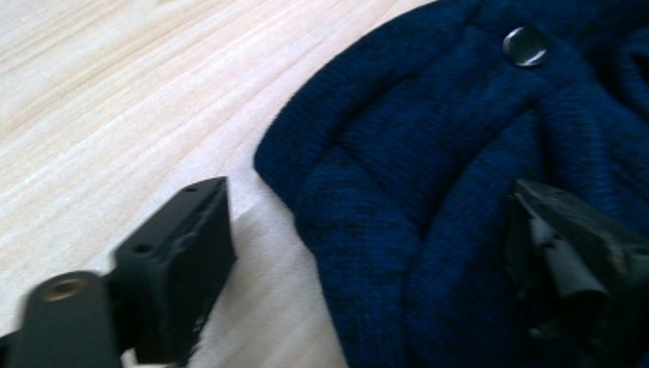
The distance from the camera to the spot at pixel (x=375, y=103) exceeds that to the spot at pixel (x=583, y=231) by 0.036 m.
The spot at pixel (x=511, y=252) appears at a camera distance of 0.077 m.
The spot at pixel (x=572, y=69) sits 0.101 m from the camera.
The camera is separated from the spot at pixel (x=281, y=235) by 0.110 m.
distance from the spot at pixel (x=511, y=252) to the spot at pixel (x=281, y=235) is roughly 0.062 m
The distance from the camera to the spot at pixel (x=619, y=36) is 0.109 m.
